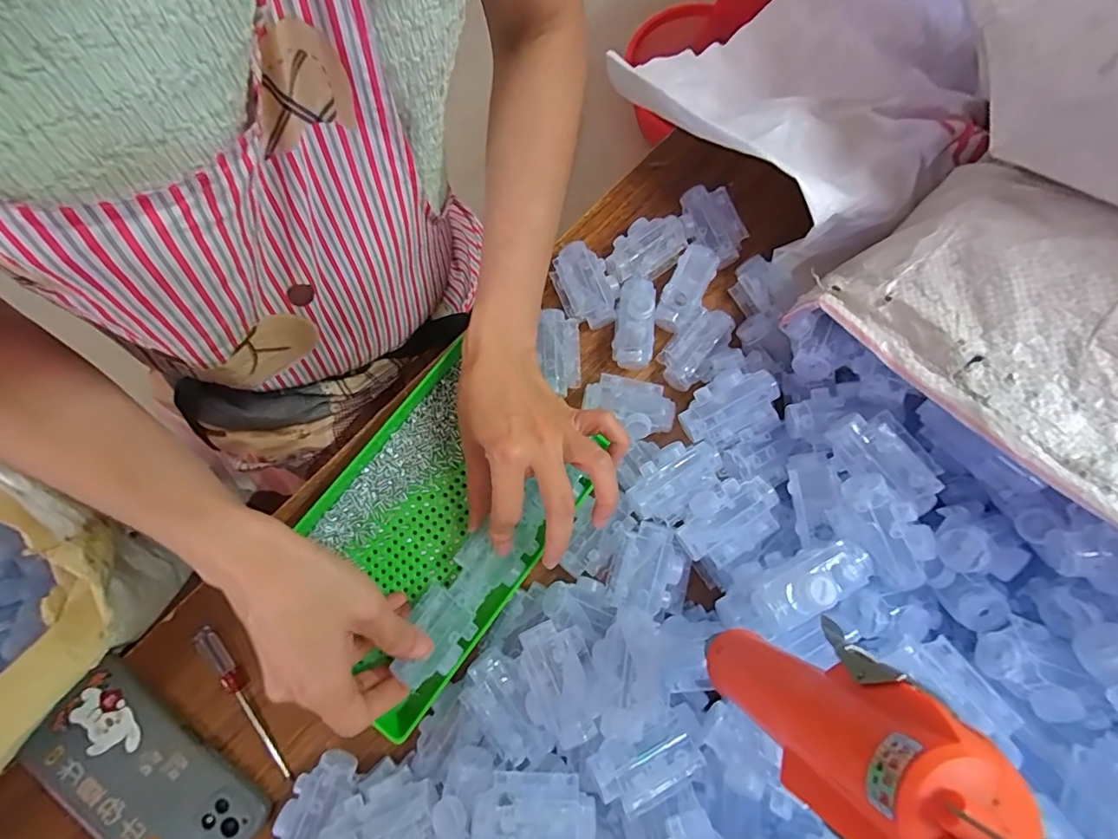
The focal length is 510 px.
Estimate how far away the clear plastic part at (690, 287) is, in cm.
41.4
